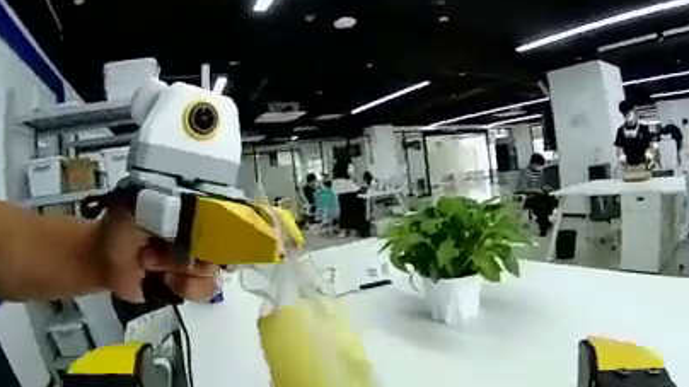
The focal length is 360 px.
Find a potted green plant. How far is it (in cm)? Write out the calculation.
Pixel: (454, 244)
Edges: (426, 201), (488, 280)
Size in the image = √((488 − 426)² + (280 − 201)²) = 100 px
Real size ≈ 24.4 cm
Distance from the camera = focal length × real size / size in the image = 360 × 24.4 / 100 = 87.8 cm
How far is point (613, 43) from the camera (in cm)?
400.3
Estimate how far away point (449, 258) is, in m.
0.745
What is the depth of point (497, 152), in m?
5.456
